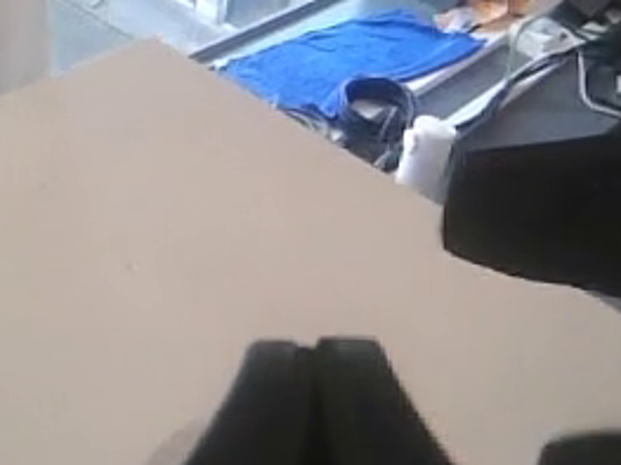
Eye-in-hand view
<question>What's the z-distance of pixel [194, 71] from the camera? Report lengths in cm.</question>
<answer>79.4</answer>
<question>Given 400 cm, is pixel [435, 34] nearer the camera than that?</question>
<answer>yes</answer>
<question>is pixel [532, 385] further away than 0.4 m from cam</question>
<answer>yes</answer>
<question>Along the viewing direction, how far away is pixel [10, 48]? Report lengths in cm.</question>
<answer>75.0</answer>
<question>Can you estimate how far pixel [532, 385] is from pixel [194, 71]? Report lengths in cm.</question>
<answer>32.2</answer>
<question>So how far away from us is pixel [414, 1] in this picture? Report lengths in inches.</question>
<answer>94.2</answer>
